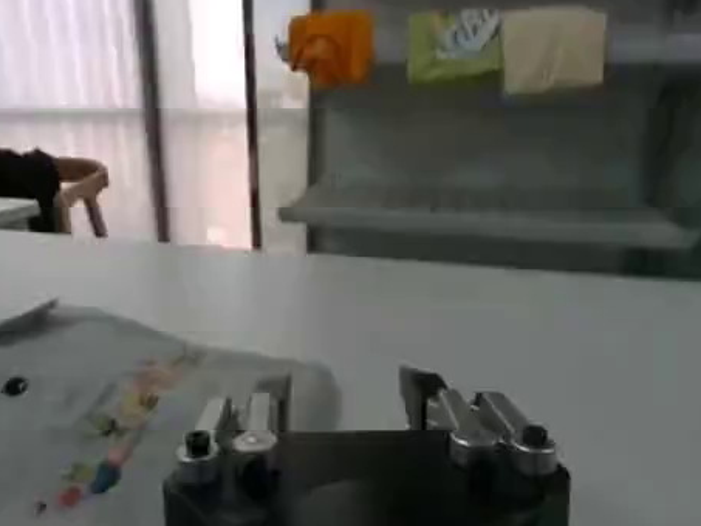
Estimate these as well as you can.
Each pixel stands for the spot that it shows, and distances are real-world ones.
Prompt: How far is the spot at pixel x=677, y=368 located from the spot at pixel x=263, y=169?
Response: approx 920 millimeters

Prompt: Please tell me the depth of the spot at pixel x=308, y=44 as seen from the camera.
Response: Depth: 1099 millimeters.

Prompt: Estimate the distance that separates the spot at pixel x=694, y=271 and the spot at pixel x=71, y=279.
Response: 1190 millimeters

Prompt: Is the camera more than 500 millimeters away from the spot at pixel x=418, y=62? True or false?
Response: true

